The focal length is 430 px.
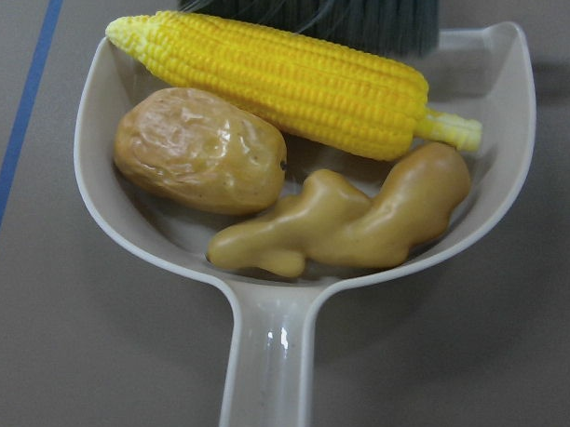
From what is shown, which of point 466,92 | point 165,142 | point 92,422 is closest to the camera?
point 165,142

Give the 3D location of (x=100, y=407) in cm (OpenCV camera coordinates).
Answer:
(-9.6, 10.1, 22.4)

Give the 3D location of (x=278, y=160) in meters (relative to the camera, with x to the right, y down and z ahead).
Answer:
(-0.003, -0.025, 0.202)

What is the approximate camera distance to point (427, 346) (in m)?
0.214

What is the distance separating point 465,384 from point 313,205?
114 millimetres

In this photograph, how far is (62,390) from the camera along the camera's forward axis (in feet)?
0.751

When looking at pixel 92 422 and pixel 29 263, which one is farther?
pixel 29 263

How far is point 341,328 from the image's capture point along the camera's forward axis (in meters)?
0.221

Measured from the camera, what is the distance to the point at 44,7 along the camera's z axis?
0.304 m

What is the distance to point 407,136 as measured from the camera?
0.207 m

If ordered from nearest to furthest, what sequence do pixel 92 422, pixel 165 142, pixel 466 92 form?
pixel 165 142
pixel 92 422
pixel 466 92

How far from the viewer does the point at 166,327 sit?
232 millimetres

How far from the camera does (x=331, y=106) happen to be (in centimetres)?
20.7

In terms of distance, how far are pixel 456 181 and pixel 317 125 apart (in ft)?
0.233

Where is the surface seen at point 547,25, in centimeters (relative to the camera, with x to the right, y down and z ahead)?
(15.6, -11.2, 25.5)

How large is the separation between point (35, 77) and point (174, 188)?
0.162 meters

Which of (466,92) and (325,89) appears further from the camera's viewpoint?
(466,92)

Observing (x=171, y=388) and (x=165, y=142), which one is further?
(x=171, y=388)

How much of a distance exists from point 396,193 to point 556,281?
9.7cm

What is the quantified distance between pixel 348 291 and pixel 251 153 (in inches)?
3.48

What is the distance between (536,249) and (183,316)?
18.7 centimetres

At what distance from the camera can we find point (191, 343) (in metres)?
0.228

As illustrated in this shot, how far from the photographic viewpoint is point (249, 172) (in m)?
0.196
